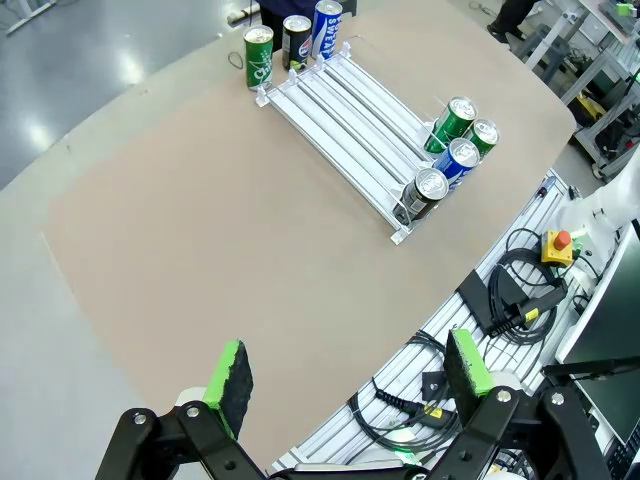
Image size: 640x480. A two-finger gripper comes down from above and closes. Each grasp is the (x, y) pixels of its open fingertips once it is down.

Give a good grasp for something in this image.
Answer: [[406, 176], [441, 208]]

